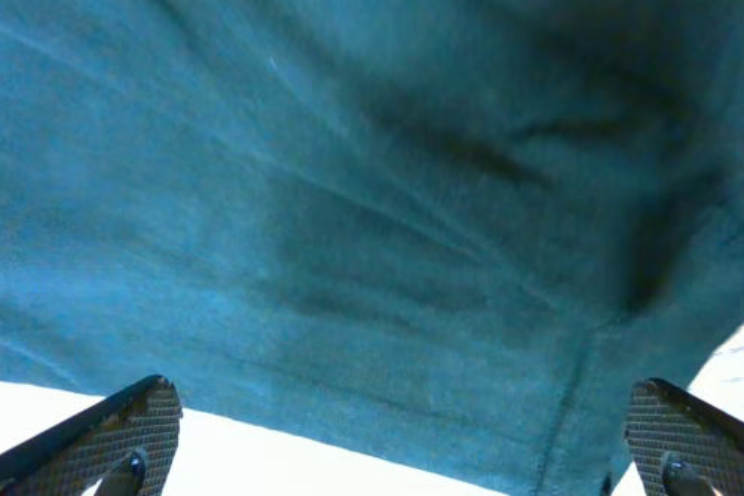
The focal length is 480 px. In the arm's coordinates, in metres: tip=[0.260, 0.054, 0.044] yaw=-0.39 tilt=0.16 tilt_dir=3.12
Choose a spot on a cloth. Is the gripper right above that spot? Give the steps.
Cloth: pixel (392, 196)
Spot straight below the gripper: (431, 259)
Error right in the image ≈ -0.011 m
Error up in the image ≈ 0.019 m
Image right, in the arm's axes = (cos(yaw), sin(yaw)) = (cos(-0.39), sin(-0.39)) = (0.925, -0.380)
Image up, in the arm's axes = (-sin(yaw), cos(yaw)) = (0.380, 0.925)
Move = error right * image right + error up * image up = -0.011 * (0.925, -0.380) + 0.019 * (0.380, 0.925) = (-0.003, 0.022) m
Target = tip + move = (0.260, 0.054) + (-0.003, 0.022) = (0.257, 0.076) m
Length of the move = sqrt((-0.003)^2 + 0.022^2) = 0.022 m
Lined up (within 0.02 m)? 0.022 >= 0.02, so no
